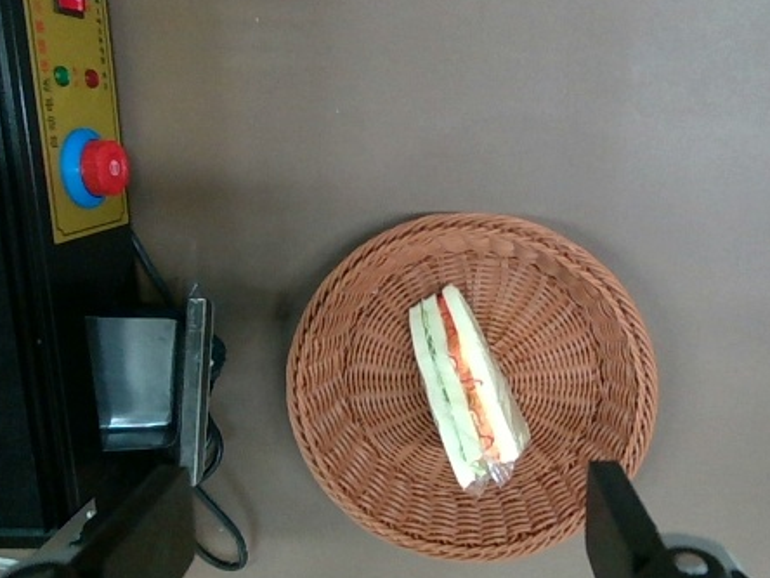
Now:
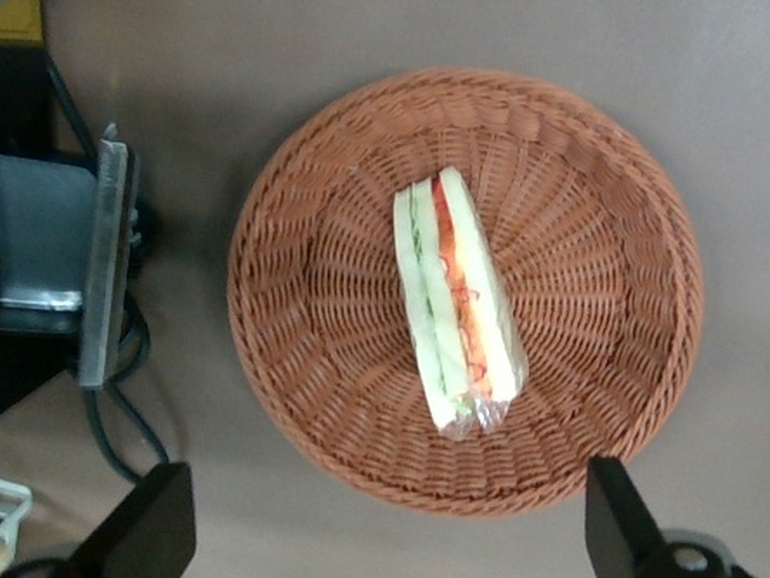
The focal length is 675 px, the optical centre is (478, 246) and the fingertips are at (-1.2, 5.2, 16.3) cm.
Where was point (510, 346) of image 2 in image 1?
[510, 418]
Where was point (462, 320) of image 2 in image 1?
[471, 403]
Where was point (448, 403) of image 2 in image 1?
[468, 468]
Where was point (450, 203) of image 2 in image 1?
[452, 313]
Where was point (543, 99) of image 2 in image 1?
[513, 231]
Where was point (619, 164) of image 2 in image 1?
[576, 271]
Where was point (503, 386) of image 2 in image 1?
[508, 450]
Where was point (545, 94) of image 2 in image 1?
[514, 227]
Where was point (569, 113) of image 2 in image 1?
[534, 238]
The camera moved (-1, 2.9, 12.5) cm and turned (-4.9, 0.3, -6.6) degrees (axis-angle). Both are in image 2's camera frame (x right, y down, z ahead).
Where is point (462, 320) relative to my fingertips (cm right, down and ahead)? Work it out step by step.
Match in image 1: (471, 403)
Lens distortion: small
With the camera's turn undone = (471, 403) rotated by (4.9, -0.3, 6.6) degrees = (453, 341)
Shift in y = 341 - 320 = 21 px
Pixels from centre = 341 - 246 = 95 px
Depth = (focal length · move down - pixels from centre · move ahead) / shift = (675 · 2.9 - 95 · 12.5) / 21 = (1957.5 - 1187.5) / 21 = 770 / 21 = 36.7 cm
Right of the camera = (x - centre x) · depth / focal length = (462 - 478) · 36.7 / 675 = -0.9 cm
Down from the camera = (y - centre y) · depth / focal length = (320 - 246) · 36.7 / 675 = 4.0 cm
Offset = (right, down, depth) - fingertips = (-0.9, 4.0, 36.7) - (-1.2, 5.2, 16.3) = (0.3, -1.2, 20.4) cm
Is that point where the fingertips would close? no
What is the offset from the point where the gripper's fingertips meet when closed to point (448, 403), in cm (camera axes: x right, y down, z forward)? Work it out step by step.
Match in image 1: (468, 468)
Lens distortion: small
With the camera's turn undone = (468, 468) rotated by (4.9, -0.3, 6.6) degrees = (443, 403)
Shift in x = 443 - 448 = -5 px, too small to triangulate
Depth ≈ 35.3 cm
Right of the camera = (x - centre x) · depth / focal length = (448 - 478) · 35.3 / 675 = -1.6 cm
Down from the camera = (y - centre y) · depth / focal length = (403 - 246) · 35.3 / 675 = 8.2 cm
Offset = (right, down, depth) - fingertips = (-1.6, 8.2, 35.3) - (-1.2, 5.2, 16.3) = (-0.4, 3.0, 19.0) cm
Is that point where the fingertips would close? no
